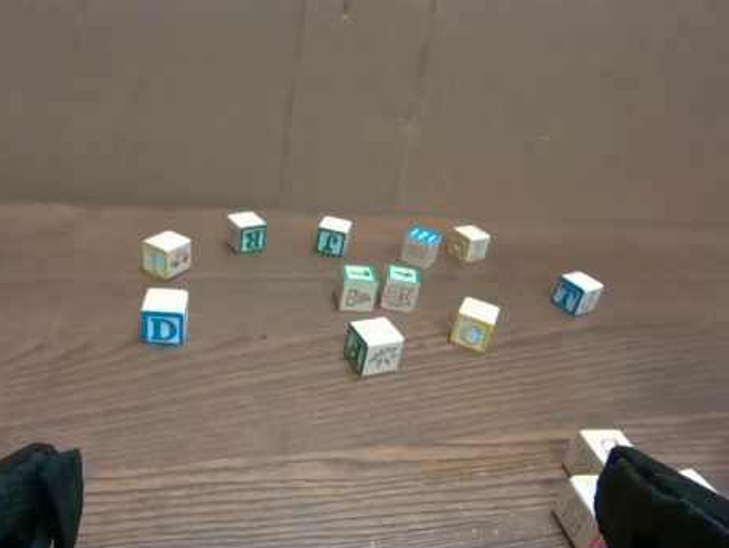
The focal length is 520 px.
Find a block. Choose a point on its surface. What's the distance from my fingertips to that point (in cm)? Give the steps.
Where the fingertips would meet: at (313, 475), depth ≈ 9.5 cm
Block: at (373, 352), depth ≈ 37.4 cm
Forward = object depth - fingertip depth = 37.4 - 9.5 = 27.9 cm
Right of the fingertips ≈ 4.0 cm
Down from the fingertips ≈ 1.0 cm
Straight-line distance = √(forward² + right² + down²) = √(27.9² + 4.0² + 1.0²) = 28.2 cm
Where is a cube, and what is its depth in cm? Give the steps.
Position in the image: (166, 302)
Edge pixels: (164, 290), (164, 344)
Span in the image = 344 - 290 = 54 px
Physical span ≈ 4.0 cm
Depth = focal length · physical span / span in the image = 520 · 4.0 / 54 = 38.5 cm
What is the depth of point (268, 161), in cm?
60.7
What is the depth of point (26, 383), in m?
0.331
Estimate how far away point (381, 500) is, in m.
0.293
